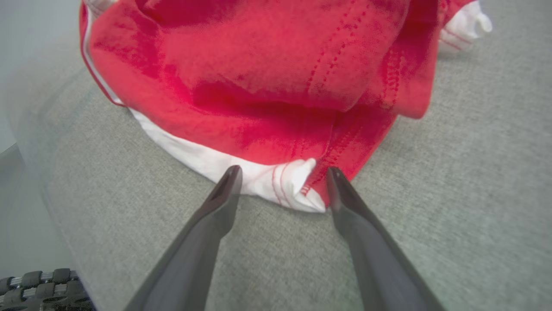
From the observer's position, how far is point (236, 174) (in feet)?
0.325

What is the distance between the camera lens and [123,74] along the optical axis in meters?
0.123

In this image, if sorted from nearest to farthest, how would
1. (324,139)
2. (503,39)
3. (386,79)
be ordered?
(386,79) → (324,139) → (503,39)

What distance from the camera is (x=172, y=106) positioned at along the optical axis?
122 millimetres

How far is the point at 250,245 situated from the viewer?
95 millimetres

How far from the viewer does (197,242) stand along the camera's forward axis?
68 mm

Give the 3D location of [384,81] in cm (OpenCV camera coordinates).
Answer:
(4.4, -2.9, 8.5)

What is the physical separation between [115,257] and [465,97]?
20.5 cm

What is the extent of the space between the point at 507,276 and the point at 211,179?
12.8cm

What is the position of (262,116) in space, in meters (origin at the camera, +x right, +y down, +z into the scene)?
(-0.006, -0.021, 0.115)

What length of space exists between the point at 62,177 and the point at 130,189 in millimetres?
71

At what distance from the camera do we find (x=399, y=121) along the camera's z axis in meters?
0.110

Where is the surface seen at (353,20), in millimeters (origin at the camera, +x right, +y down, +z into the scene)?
(28, -46, 73)

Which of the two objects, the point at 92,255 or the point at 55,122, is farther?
the point at 55,122

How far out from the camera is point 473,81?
4.58 inches

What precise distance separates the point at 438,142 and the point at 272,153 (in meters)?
0.081

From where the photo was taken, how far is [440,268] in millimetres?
76

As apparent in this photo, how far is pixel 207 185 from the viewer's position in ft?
0.377

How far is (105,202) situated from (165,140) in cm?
5.4

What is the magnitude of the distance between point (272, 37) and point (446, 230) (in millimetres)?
103

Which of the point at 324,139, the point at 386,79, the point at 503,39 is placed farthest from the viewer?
the point at 503,39

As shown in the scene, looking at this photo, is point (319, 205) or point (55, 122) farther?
point (55, 122)

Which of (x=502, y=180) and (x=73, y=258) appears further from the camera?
(x=73, y=258)
